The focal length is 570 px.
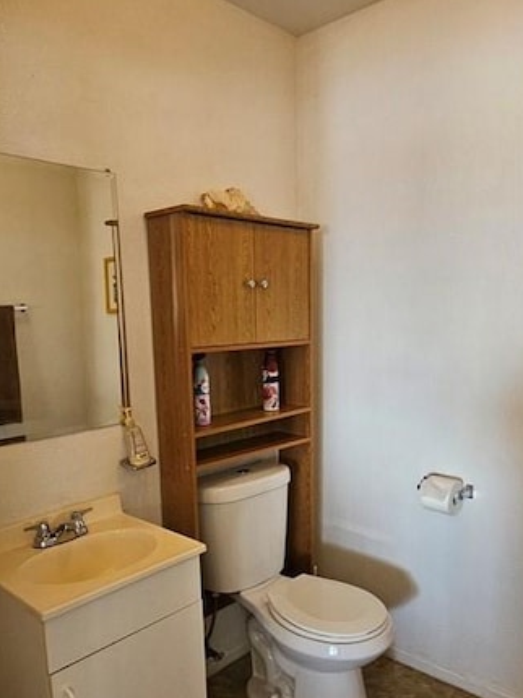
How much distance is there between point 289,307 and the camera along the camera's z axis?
2.18 meters

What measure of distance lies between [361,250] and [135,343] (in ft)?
3.11

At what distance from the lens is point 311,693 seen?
1.73 m

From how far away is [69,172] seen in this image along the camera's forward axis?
1.74 meters

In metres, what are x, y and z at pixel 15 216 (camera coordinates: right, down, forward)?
(-0.69, -0.35, 1.63)

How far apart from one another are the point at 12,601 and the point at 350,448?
1.42 metres

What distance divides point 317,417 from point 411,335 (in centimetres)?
55

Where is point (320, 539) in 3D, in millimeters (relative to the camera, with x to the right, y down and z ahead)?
(260, 851, 2395)

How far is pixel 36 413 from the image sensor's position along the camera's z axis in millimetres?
1643

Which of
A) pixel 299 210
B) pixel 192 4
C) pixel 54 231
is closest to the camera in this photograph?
pixel 54 231

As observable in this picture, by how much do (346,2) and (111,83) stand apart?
931mm

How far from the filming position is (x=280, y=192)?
2.39 metres

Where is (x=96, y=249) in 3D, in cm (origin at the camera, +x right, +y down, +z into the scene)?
(-51, -29, 180)

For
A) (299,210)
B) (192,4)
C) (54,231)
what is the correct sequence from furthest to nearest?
(299,210), (192,4), (54,231)

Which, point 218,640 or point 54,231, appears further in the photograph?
point 218,640

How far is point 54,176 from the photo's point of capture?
5.61 feet

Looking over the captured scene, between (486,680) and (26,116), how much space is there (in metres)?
2.38

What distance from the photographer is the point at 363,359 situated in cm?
225

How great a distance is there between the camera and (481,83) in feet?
6.36

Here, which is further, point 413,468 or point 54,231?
point 413,468

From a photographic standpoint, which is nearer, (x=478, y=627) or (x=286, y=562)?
(x=478, y=627)

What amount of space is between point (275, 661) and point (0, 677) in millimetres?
917

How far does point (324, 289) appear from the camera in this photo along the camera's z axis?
2.37m
